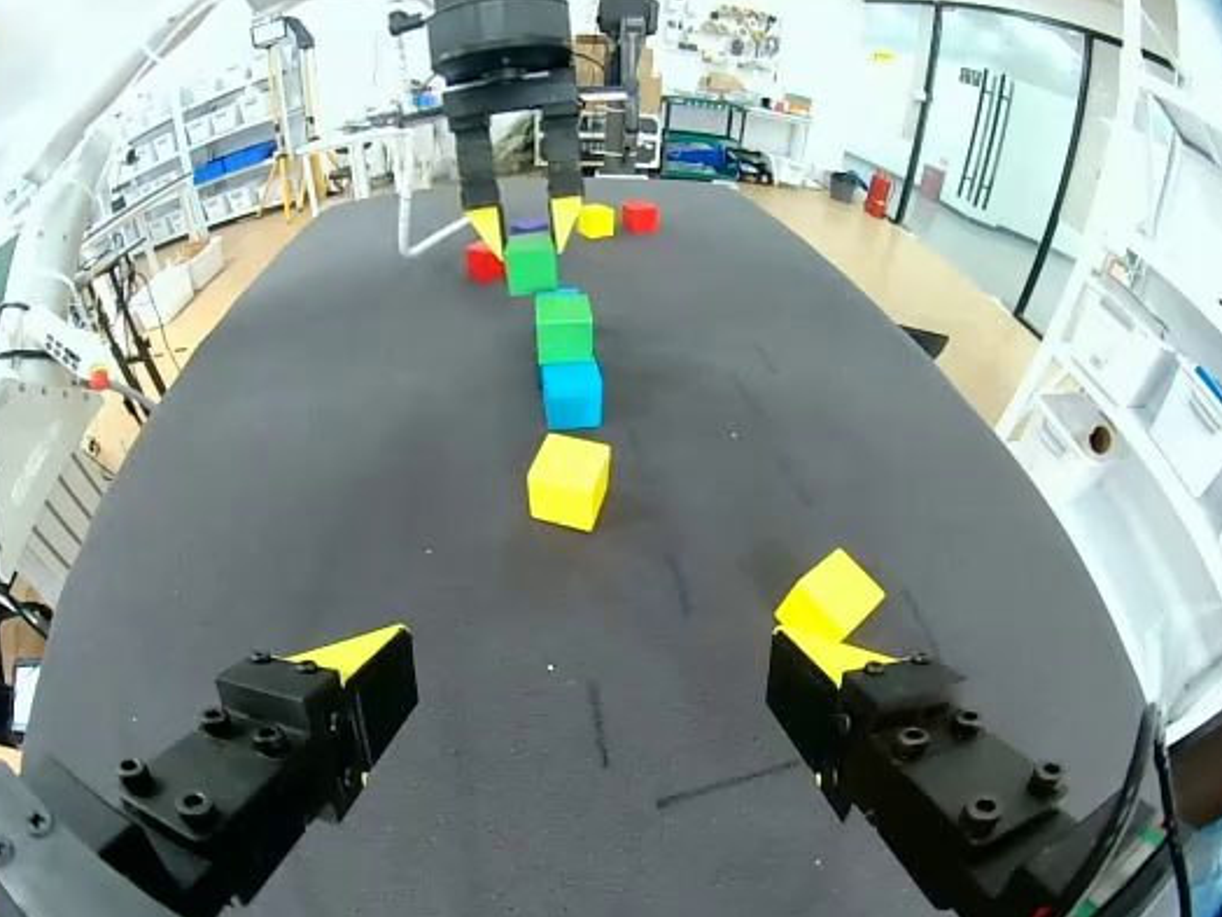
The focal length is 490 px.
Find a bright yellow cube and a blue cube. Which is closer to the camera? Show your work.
Bright yellow cube: pixel (598, 220), depth ~ 48.8 cm
Blue cube: pixel (572, 383), depth ~ 26.3 cm
Comparison: 26.3 < 48.8
Answer: blue cube
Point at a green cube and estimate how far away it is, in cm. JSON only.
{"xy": [565, 320], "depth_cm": 25.4}
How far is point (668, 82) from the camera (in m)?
3.504
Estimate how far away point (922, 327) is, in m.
2.102
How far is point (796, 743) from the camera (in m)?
0.088
